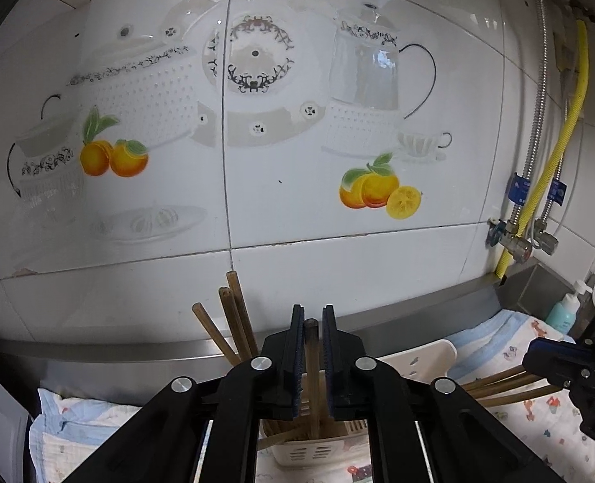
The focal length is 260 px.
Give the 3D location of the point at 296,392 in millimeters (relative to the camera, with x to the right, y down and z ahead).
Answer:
(-1, 47, 71)

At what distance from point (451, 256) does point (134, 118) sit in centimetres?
39.7

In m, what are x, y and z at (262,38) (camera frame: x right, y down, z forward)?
(-0.029, -0.152, 0.148)

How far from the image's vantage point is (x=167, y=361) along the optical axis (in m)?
0.231

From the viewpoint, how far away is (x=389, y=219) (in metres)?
0.257

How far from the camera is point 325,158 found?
209 mm

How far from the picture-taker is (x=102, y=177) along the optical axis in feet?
0.529

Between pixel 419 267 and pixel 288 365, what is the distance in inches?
10.98

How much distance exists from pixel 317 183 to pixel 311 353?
14.3 cm

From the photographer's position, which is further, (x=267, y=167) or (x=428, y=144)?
(x=428, y=144)

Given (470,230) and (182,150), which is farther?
(470,230)

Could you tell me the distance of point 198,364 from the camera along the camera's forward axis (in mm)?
242

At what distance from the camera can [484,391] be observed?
0.152 meters

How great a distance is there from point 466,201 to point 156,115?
348 millimetres

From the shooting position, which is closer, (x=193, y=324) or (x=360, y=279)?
(x=193, y=324)

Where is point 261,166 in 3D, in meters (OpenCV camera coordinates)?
(-0.029, -0.060, 0.198)

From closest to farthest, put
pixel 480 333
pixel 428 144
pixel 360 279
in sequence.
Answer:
pixel 428 144 → pixel 360 279 → pixel 480 333

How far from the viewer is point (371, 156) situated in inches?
8.59

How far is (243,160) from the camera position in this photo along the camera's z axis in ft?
0.631

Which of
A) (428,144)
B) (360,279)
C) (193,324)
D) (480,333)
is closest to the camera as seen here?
(428,144)

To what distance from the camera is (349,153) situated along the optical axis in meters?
0.212

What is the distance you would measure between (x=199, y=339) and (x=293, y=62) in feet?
0.941

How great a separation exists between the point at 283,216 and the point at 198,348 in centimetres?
17.1
